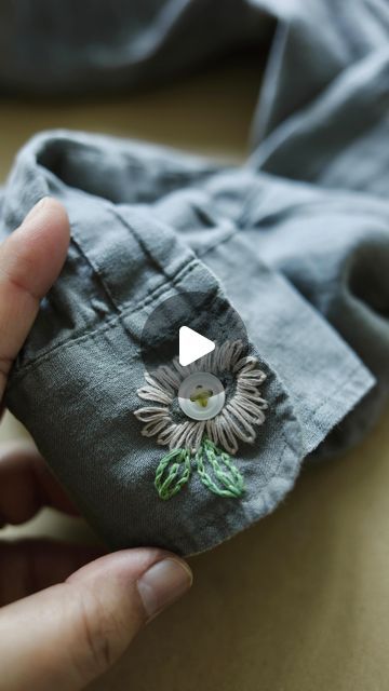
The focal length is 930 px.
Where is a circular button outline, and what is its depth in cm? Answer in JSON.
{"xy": [212, 402], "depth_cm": 22.7}
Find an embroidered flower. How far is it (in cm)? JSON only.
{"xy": [203, 431], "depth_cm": 22.6}
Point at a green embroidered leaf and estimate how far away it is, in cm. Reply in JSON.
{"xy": [218, 471], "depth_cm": 22.3}
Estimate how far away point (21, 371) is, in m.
0.228
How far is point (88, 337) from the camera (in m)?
0.229
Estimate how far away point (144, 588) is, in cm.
22.2
